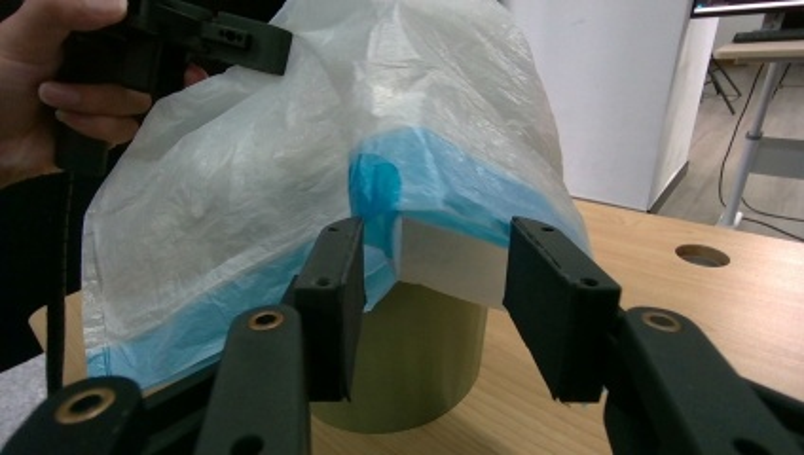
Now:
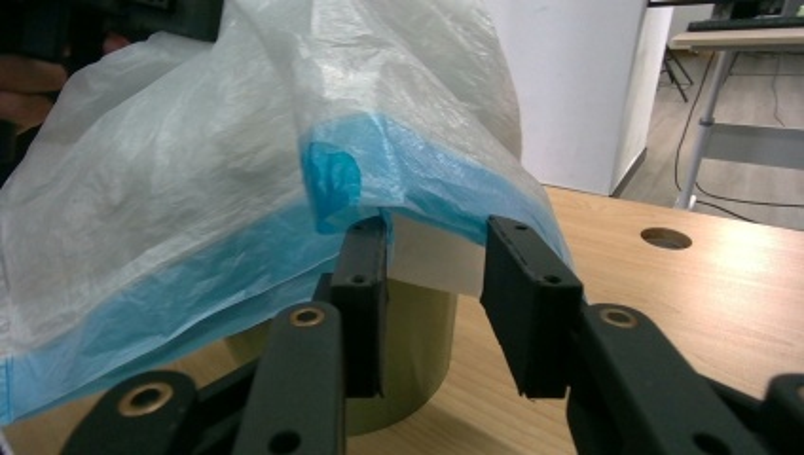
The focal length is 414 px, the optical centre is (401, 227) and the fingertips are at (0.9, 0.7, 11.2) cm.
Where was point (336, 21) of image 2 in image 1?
[389, 48]
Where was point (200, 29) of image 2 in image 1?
[270, 64]
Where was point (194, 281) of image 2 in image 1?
[267, 287]
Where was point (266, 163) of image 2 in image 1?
[328, 184]
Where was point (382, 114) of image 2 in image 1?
[424, 128]
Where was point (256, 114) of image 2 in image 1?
[316, 137]
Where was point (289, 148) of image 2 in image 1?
[344, 167]
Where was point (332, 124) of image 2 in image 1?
[379, 137]
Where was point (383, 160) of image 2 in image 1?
[424, 169]
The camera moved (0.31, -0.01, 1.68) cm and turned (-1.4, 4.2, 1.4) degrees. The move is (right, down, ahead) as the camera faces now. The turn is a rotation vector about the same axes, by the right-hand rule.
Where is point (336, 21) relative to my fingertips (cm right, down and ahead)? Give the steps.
Match in image 1: (389, 48)
Lens distortion: small
Corrected for the turn = (389, 48) rotated by (1.4, -4.2, -1.4) degrees = (354, 36)
Parallax in x = 354 − 336 = 18 px
Pixels from centre = 354 − 401 = -47 px
Depth = (focal length × move right − pixels from centre × move ahead) / parallax = (414 × 0.31 − (-47) × 1.68) / 18 = (128.34 − (-78.96)) / 18 = 207.3 / 18 = 11.5 cm
Right of the camera = (x − centre x) × depth / focal length = (336 − 401) × 11.5 / 414 = -1.8 cm
Down from the camera = (y − centre y) × depth / focal length = (21 − 227) × 11.5 / 414 = -5.7 cm
Offset = (right, down, depth) − fingertips = (-1.8, -5.7, 11.5) − (0.9, 0.7, 11.2) = (-2.7, -6.4, 0.3) cm
Would the fingertips close on that exact spot? no
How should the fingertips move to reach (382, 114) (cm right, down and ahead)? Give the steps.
Match in image 1: (424, 128)
Lens distortion: small
Corrected for the turn = (424, 128) rotated by (1.4, -4.2, -1.4) degrees = (391, 117)
Parallax in x = 391 − 382 = 9 px, too small to triangulate
Depth by eye ≈ 10.3 cm
Right of the camera = (x − centre x) × depth / focal length = (382 − 401) × 10.3 / 414 = -0.5 cm
Down from the camera = (y − centre y) × depth / focal length = (114 − 227) × 10.3 / 414 = -2.8 cm
Offset = (right, down, depth) − fingertips = (-0.5, -2.8, 10.3) − (0.9, 0.7, 11.2) = (-1.4, -3.5, -0.9) cm
Would the fingertips close on that exact spot? no
